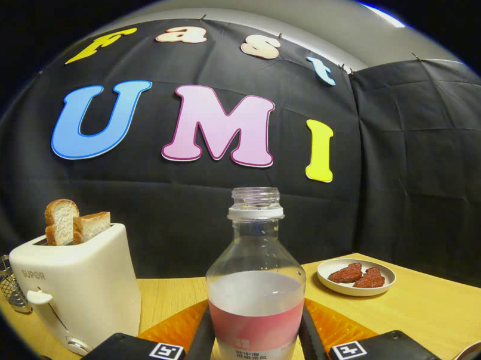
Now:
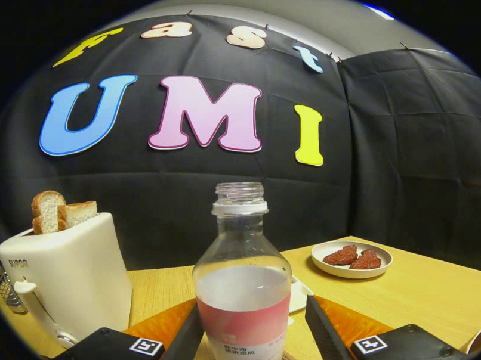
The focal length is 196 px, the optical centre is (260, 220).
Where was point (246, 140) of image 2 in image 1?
[258, 155]
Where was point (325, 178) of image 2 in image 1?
[333, 194]
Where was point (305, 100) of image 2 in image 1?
[317, 114]
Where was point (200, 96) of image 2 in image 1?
[214, 108]
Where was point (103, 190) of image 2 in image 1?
[116, 199]
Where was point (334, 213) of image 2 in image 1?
[341, 230]
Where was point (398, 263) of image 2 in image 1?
[401, 281]
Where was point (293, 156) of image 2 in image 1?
[304, 172]
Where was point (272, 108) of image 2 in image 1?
[284, 123]
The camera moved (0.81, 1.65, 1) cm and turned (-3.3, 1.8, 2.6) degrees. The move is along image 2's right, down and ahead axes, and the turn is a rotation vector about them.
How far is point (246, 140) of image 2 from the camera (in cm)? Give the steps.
Match in image 1: (258, 155)
Lens distortion: too large to triangulate
Depth by eye ≈ 53.7 cm
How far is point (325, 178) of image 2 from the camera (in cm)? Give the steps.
Match in image 1: (333, 194)
Lens distortion: too large to triangulate
Depth by eye ≈ 77.4 cm
